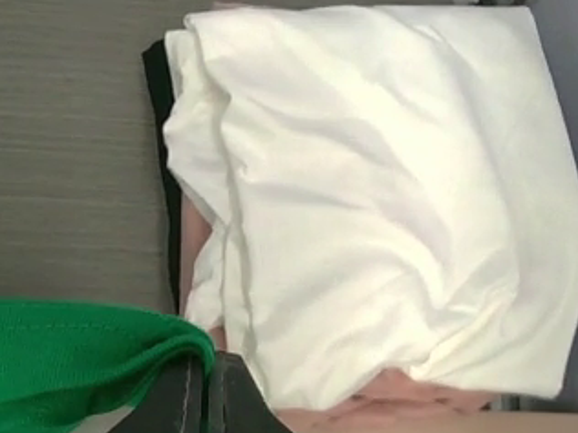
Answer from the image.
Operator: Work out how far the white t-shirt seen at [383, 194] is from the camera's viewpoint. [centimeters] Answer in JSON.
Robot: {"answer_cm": 39.4}
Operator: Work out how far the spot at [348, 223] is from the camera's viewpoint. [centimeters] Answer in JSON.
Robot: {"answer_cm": 38.2}
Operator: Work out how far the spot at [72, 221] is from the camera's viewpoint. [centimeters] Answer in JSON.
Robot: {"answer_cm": 44.4}
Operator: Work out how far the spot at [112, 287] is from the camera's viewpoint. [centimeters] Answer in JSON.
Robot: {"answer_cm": 43.5}
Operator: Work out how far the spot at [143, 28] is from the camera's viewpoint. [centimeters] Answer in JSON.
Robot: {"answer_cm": 50.5}
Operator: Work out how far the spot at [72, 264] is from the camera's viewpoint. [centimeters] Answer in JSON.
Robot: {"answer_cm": 43.5}
